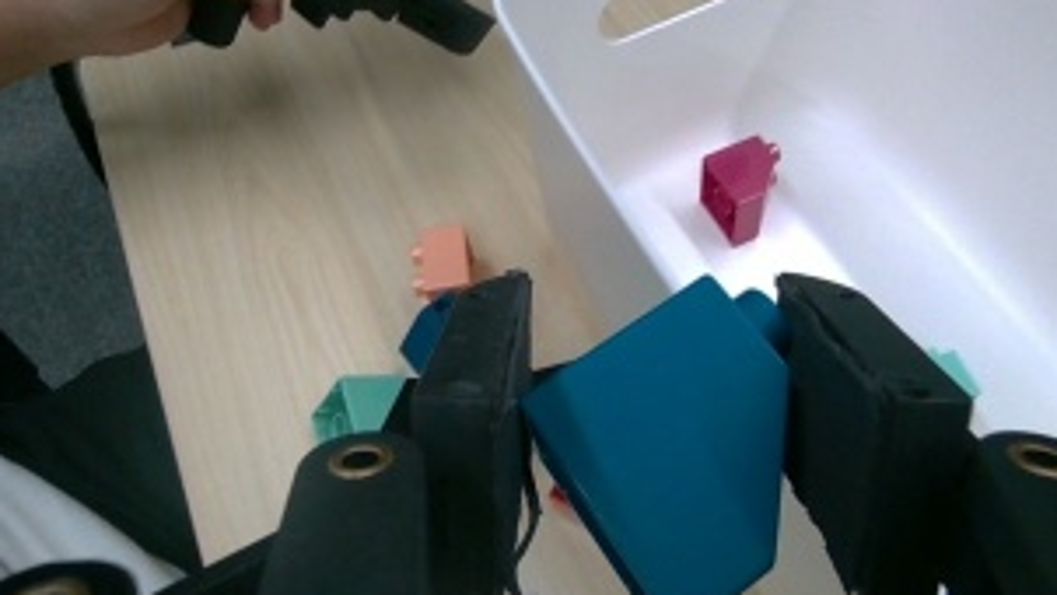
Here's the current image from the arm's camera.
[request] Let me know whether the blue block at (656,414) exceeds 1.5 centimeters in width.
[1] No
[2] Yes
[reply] 2
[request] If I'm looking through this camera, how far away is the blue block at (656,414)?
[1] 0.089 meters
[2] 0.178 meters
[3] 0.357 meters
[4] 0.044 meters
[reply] 1
